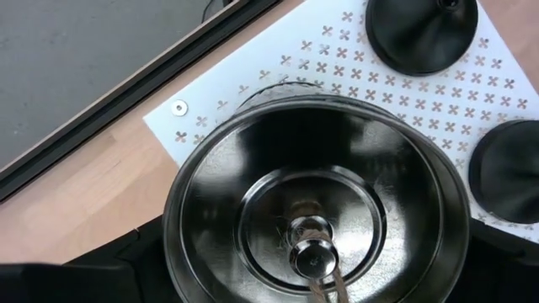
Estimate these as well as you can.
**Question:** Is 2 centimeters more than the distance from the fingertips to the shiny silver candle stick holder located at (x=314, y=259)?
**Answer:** no

